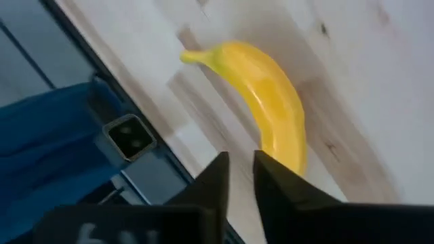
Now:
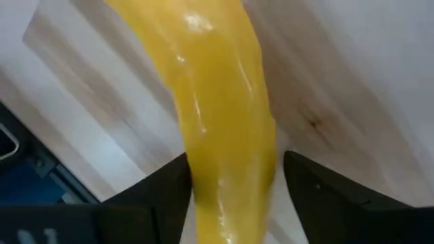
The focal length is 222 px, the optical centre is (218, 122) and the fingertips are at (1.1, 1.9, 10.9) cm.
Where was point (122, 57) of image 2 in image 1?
[227, 102]
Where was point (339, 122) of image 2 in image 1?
[344, 148]
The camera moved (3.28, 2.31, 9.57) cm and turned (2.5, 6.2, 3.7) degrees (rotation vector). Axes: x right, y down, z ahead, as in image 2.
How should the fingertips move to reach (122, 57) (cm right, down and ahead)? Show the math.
In image 1: (227, 102)
Lens distortion: small
Without the rotation = (227, 102) rotated by (-2.5, -6.2, -3.7) degrees = (202, 112)
Disparity in x = 202 − 122 = 80 px
Pixels from centre = 202 − 218 = -16 px
Depth = (focal length × move right − pixels from centre × move ahead) / disparity = (222 × 3.28 − (-16) × 9.57) / 80 = (728.16 − (-153.12)) / 80 = 881.28 / 80 = 11.0 cm
Right of the camera = (x − centre x) × depth / focal length = (122 − 218) × 11.0 / 222 = -4.8 cm
Down from the camera = (y − centre y) × depth / focal length = (57 − 122) × 11.0 / 222 = -3.2 cm
From the fingertips = (right, down, depth) − fingertips = (-4.8, -3.2, 11.0) − (1.1, 1.9, 10.9) = (-5.9, -5.1, 0.1) cm
Is that point where the fingertips would close? no
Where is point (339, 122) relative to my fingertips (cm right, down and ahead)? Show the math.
In image 1: (344, 148)
Lens distortion: small
Without the rotation = (344, 148) rotated by (-2.5, -6.2, -3.7) degrees = (316, 149)
Disparity in y = 149 − 122 = 27 px
Pixels from centre = 149 − 122 = 27 px
Depth = (focal length × move down − pixels from centre × move ahead) / disparity = (222 × 2.31 − 27 × 9.57) / 27 = (512.82 − 258.39) / 27 = 254.43 / 27 = 9.4 cm
Right of the camera = (x − centre x) × depth / focal length = (339 − 218) × 9.4 / 222 = 5.1 cm
Down from the camera = (y − centre y) × depth / focal length = (122 − 122) × 9.4 / 222 = 0.0 cm
From the fingertips = (right, down, depth) − fingertips = (5.1, 0.0, 9.4) − (1.1, 1.9, 10.9) = (4.0, -1.9, -1.5) cm
Is that point where the fingertips would close? no
